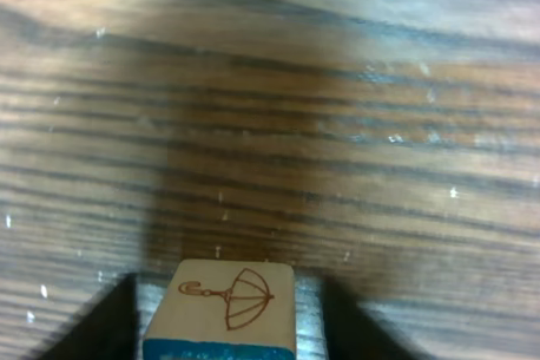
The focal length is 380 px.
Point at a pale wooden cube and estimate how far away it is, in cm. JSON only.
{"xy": [223, 322], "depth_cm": 7.6}
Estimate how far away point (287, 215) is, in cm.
9.6
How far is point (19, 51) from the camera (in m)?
0.094
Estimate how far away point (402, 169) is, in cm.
9.0
